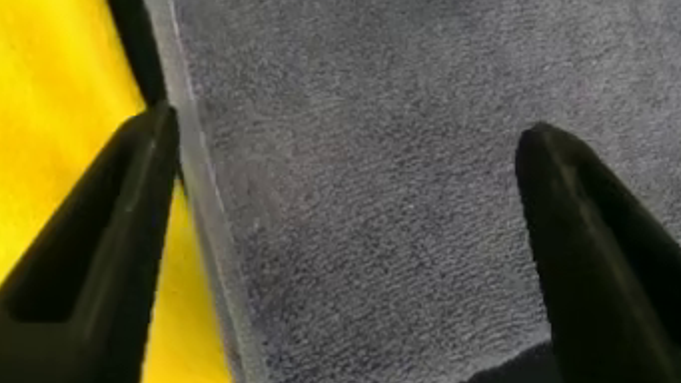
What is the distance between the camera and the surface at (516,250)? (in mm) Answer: 183 mm.
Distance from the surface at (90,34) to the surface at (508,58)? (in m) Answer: 0.106 m.
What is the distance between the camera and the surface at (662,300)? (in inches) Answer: 3.7 in.
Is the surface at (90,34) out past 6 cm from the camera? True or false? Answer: True.
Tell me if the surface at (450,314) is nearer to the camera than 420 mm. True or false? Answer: True.
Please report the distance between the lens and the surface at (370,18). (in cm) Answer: 16.0 cm.
